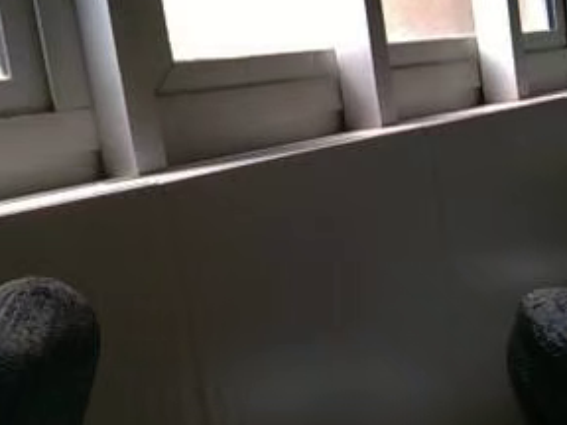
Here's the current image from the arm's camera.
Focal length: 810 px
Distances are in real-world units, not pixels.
distance from the point at x=406, y=109 to the point at x=81, y=56 is roughly 10.7 inches
distance from the point at x=347, y=160 to the point at x=477, y=44 is roughly 12.0 inches
distance from the point at x=294, y=305 to the point at x=34, y=97 is roughly 6.5 inches
Depth-wise, of the point at x=477, y=44 and the point at x=294, y=305, the nearer is the point at x=294, y=305.
